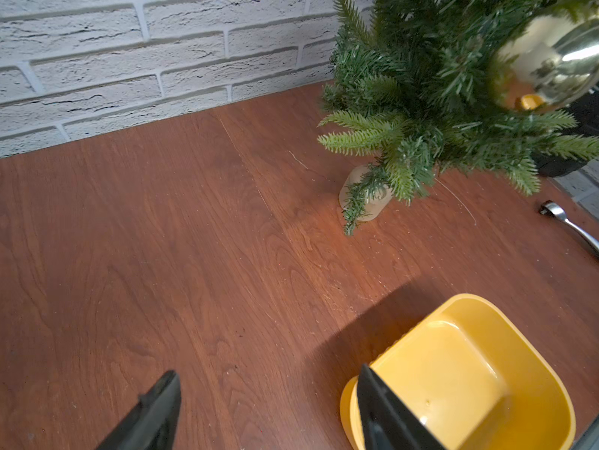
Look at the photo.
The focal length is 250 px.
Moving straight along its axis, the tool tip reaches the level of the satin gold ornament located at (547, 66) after 11 centimeters.
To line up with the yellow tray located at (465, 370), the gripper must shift right.
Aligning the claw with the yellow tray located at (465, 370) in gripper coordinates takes 26 centimeters right and 22 centimeters down.
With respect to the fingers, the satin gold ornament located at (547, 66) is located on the right.
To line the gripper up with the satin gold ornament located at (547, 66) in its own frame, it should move 17 centimeters right and 10 centimeters up.
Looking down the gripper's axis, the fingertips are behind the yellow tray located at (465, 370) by 16 centimeters.
